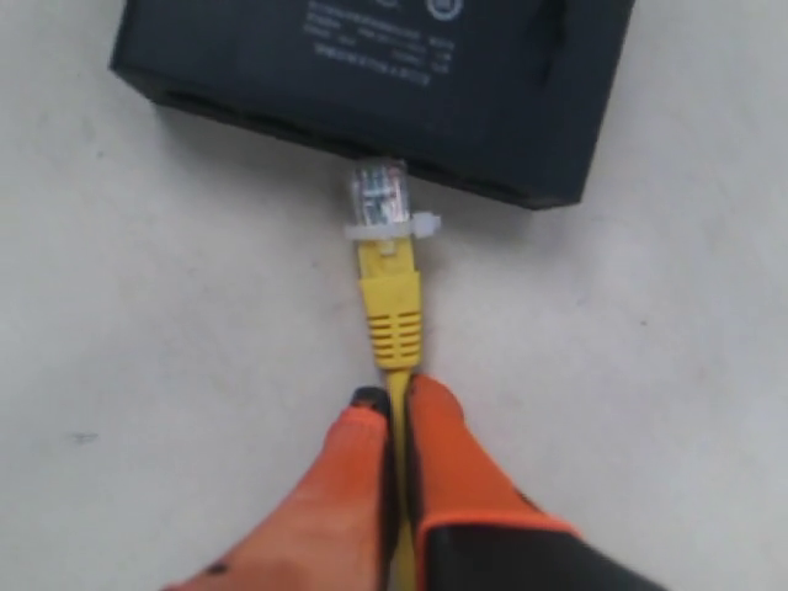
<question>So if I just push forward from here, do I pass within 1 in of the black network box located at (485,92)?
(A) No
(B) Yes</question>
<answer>(A) No</answer>
